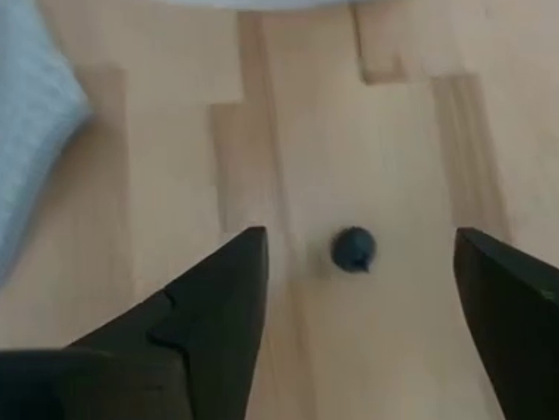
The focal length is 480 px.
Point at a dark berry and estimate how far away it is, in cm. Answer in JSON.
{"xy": [353, 249], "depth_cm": 16.1}
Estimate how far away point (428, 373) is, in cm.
15.7
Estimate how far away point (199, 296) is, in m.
0.07
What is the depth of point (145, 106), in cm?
17.6
